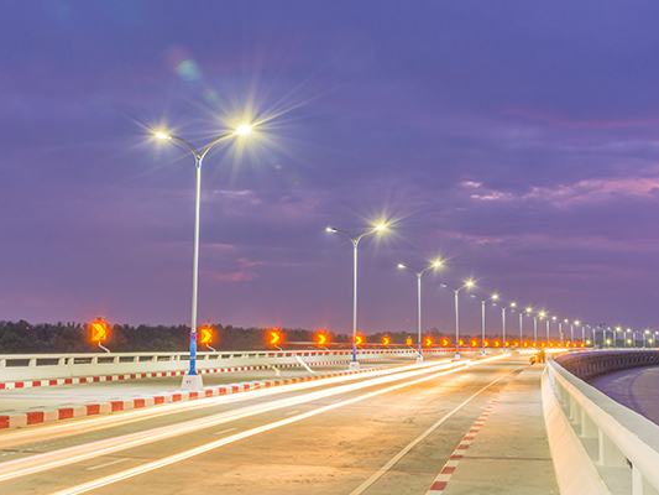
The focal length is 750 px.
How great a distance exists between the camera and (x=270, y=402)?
73.3ft

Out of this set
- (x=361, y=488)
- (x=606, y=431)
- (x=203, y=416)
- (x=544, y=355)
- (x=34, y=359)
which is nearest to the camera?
(x=606, y=431)

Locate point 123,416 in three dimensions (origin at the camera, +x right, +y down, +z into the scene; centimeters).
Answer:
(-478, 391, 1728)

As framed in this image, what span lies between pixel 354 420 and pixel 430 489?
8638 millimetres

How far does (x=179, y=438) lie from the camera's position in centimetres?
1361

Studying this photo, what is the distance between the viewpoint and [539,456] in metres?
12.2

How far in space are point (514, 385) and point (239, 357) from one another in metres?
25.9

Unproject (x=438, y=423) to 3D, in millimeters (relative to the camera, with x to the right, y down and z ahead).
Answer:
(2470, 4009, 17166)

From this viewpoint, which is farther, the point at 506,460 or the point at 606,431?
the point at 506,460

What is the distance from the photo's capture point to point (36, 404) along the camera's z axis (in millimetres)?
20011

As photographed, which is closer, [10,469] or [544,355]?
[10,469]

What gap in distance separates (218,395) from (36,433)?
11.3 metres

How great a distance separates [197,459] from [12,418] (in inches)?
222

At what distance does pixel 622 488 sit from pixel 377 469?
5.11m

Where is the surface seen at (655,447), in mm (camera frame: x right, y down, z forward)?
(1952, 1196, 4555)

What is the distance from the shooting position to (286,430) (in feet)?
50.6

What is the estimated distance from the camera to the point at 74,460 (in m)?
10.8

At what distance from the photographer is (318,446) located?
13030mm

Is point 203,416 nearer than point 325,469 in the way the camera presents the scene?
No

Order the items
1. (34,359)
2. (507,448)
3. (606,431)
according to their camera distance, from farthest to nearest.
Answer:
(34,359), (507,448), (606,431)

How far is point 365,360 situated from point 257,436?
65.0m

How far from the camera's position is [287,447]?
12773mm

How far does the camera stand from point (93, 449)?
38.9ft
